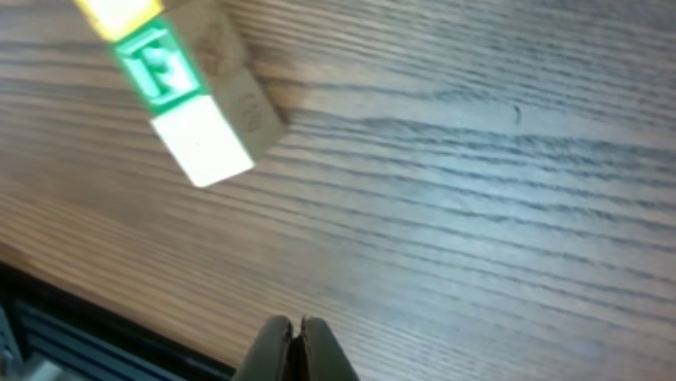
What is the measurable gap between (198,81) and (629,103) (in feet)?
0.430

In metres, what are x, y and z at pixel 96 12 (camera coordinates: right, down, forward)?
(-0.082, -0.060, 0.174)

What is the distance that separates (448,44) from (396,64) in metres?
0.019

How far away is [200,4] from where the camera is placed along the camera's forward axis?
0.180m

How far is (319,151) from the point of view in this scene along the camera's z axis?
212 millimetres

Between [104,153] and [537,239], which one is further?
[104,153]

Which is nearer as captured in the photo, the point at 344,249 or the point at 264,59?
the point at 264,59

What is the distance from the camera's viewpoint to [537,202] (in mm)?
190

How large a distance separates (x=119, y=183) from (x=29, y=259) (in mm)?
133

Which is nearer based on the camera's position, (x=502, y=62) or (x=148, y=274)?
(x=502, y=62)

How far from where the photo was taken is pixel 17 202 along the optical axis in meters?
0.318

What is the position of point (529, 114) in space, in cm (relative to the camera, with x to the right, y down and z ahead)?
(5.9, -2.4, 17.4)

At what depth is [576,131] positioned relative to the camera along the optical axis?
17.1cm

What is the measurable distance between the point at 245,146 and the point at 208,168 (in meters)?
0.019

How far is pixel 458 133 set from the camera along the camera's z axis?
186 millimetres

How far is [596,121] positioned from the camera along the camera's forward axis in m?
0.167

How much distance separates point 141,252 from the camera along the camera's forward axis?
0.296 metres

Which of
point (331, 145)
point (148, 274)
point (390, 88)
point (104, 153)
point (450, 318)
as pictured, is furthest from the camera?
point (148, 274)

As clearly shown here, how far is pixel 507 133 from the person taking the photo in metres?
0.180

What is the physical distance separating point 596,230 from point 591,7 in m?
0.075

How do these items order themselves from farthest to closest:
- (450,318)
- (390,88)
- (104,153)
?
(104,153), (450,318), (390,88)

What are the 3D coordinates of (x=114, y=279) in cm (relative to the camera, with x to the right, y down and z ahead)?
(-13.4, 5.3, 32.1)

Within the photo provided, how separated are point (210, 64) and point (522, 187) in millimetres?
113
